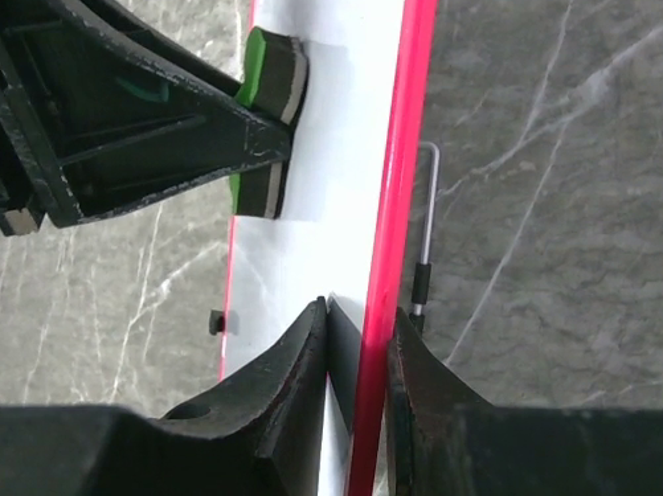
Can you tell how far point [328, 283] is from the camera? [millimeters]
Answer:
150 millimeters
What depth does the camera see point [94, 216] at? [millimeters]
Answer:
185 millimeters
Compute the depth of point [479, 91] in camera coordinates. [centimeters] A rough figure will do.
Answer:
30 centimeters
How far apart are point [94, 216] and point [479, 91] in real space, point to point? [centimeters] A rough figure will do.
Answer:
22 centimeters
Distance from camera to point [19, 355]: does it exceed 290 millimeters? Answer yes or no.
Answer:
yes
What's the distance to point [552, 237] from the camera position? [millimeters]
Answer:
285 millimeters
